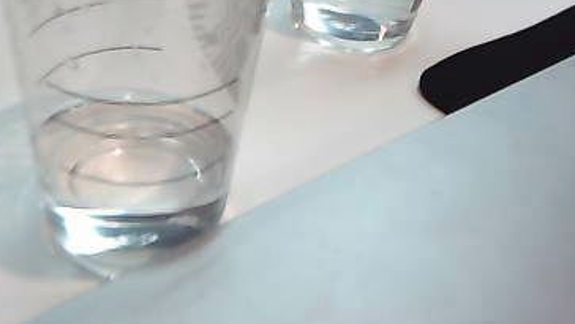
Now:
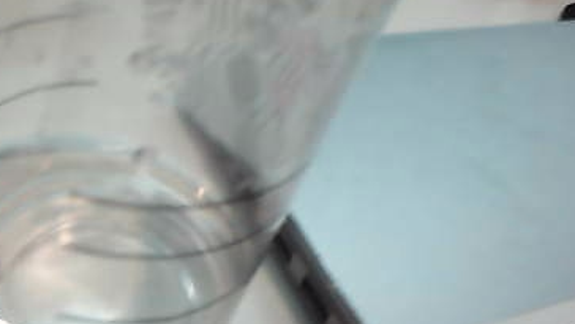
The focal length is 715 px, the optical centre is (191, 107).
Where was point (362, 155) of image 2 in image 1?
out of view
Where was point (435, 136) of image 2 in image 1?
out of view
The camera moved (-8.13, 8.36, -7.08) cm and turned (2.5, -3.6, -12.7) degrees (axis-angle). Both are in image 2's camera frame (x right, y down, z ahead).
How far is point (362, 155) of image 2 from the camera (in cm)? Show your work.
Same point in image 1: out of view, so can't triangulate
Estimated depth ≈ 23.9 cm
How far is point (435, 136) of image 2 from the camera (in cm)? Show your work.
Same point in image 1: out of view, so can't triangulate
Estimated depth ≈ 25.5 cm
